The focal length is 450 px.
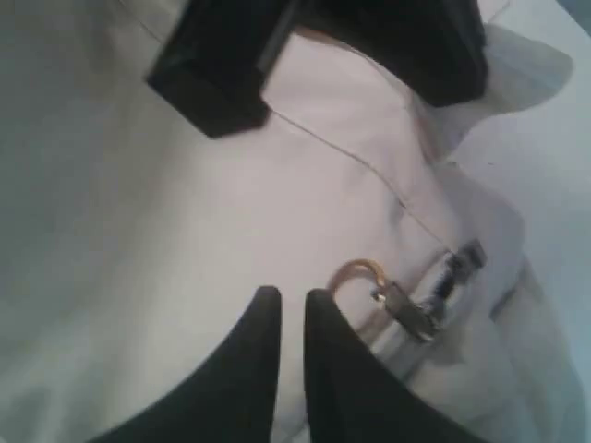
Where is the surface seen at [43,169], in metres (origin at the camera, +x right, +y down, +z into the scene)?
(-0.148, -0.019, 0.272)

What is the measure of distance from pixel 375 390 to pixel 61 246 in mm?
237

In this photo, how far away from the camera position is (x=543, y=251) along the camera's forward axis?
1.344 feet

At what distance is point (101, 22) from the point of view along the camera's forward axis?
289mm

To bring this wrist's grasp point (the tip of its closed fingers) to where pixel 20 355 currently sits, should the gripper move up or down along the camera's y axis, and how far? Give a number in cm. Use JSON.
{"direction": "down", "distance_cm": 4.9}

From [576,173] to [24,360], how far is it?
0.461m

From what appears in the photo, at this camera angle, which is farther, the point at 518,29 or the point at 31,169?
the point at 518,29

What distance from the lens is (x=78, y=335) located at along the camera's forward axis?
0.245 metres

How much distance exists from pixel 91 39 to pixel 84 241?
0.416 ft

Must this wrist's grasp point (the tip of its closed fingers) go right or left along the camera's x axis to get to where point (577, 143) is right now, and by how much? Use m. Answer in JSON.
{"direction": "right", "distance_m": 0.270}

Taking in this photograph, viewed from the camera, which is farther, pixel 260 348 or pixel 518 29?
pixel 518 29

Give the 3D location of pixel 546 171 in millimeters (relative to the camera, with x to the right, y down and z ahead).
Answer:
(234, -28, 427)

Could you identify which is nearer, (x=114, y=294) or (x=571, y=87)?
(x=114, y=294)

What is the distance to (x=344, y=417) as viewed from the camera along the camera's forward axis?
6.5 centimetres

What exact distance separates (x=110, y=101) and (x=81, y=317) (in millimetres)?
131

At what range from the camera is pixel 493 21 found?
45.5 centimetres

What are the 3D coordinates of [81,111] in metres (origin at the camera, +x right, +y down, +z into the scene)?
(-0.131, -0.056, 0.282)

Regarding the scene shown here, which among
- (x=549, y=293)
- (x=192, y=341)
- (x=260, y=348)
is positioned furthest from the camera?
(x=549, y=293)

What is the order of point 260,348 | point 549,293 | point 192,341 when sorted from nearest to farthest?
point 260,348
point 192,341
point 549,293

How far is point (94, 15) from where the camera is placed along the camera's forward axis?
0.943 ft

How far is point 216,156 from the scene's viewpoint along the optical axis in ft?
0.853

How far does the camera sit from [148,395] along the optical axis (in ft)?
0.767

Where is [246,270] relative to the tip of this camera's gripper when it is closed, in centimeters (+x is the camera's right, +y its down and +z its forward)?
(-2.5, 0.5, 12.4)

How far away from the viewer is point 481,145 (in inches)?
16.79

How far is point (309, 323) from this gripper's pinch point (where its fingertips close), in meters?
0.015

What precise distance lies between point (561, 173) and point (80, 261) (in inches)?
16.20

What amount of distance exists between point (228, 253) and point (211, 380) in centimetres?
17.5
